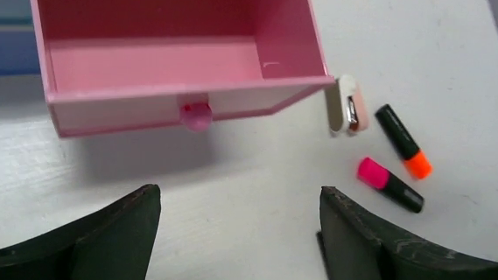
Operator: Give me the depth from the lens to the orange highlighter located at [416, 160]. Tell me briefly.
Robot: 0.433 m.
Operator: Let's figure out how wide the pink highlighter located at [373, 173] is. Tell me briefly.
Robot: Best guess: 0.025 m.
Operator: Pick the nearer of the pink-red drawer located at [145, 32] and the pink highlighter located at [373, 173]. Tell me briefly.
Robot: Closer: the pink-red drawer
